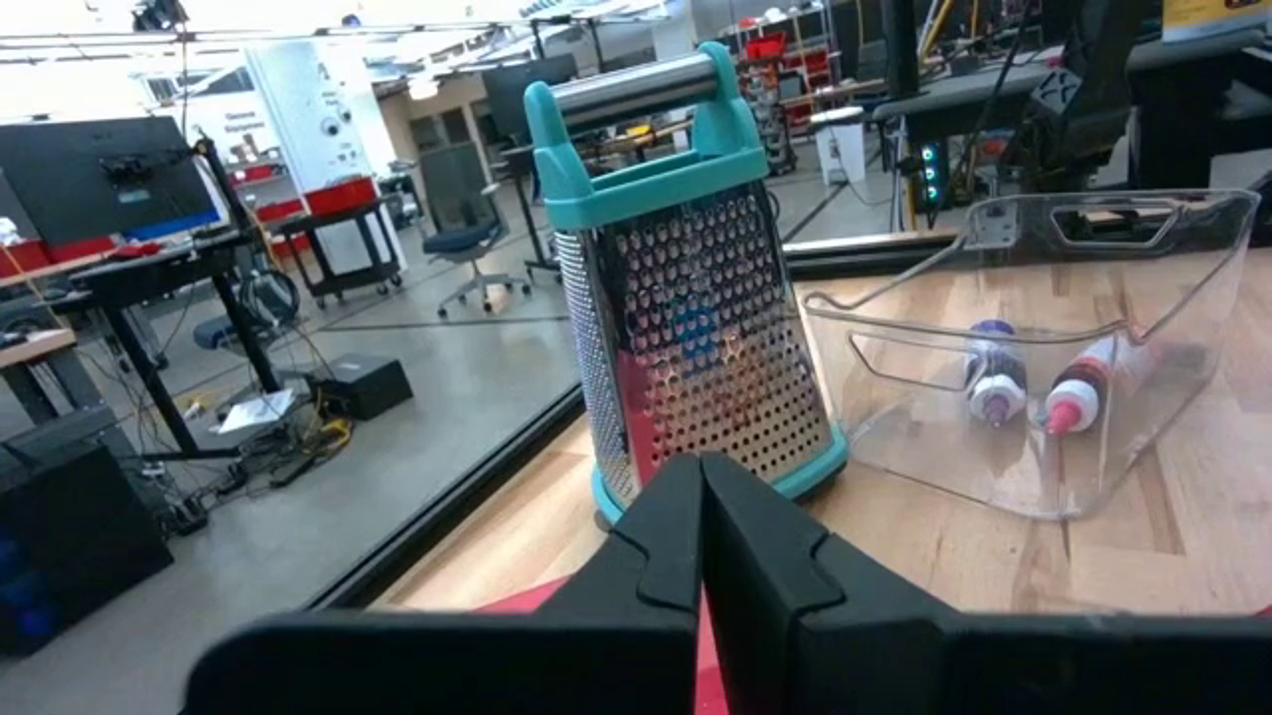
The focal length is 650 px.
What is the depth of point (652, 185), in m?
0.30
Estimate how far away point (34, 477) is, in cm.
196.1
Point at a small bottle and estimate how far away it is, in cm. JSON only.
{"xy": [996, 400], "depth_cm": 39.6}
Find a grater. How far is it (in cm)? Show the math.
Pixel: (696, 360)
Endpoints: (571, 312), (781, 262)
Size in pixels = √((781 - 571)² + (312 - 262)²) = 216 px
Actual size ≈ 11.5 cm
Depth = focal length · actual size / size in pixels = 650 · 11.5 / 216 = 34.6 cm
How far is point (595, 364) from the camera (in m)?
0.34
